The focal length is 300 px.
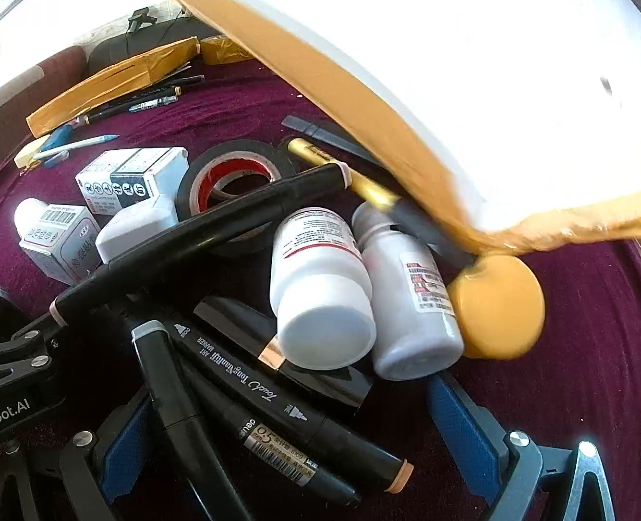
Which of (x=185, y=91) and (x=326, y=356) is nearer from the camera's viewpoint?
(x=326, y=356)

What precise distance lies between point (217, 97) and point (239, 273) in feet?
0.872

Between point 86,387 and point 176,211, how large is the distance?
0.095 m

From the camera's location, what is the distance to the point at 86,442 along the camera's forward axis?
50 millimetres

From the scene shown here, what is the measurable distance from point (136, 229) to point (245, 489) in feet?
0.366

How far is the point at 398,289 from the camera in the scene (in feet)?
0.335

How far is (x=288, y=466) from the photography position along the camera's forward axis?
2.98 inches

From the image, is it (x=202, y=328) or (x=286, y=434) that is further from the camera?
(x=202, y=328)

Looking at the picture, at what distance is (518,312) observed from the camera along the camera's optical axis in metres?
0.099

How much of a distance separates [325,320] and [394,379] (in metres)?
0.039

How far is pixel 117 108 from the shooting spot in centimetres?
28.9

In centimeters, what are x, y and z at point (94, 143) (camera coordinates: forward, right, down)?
(24.1, -24.7, -14.1)

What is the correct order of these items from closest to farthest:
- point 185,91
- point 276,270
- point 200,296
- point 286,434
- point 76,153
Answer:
point 286,434 < point 276,270 < point 200,296 < point 76,153 < point 185,91

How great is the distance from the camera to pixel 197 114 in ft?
0.861

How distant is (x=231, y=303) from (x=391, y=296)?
0.061 metres

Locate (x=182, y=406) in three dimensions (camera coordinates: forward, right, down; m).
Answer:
(0.073, -0.041, 0.043)

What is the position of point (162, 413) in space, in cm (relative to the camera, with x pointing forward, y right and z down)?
(7.0, -4.7, 4.5)

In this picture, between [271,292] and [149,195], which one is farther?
[149,195]

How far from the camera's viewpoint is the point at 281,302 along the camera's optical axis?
3.75 inches

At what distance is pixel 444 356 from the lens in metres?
0.092

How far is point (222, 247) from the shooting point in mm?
127

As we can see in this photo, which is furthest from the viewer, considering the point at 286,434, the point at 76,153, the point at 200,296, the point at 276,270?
the point at 76,153

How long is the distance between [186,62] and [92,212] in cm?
39.5
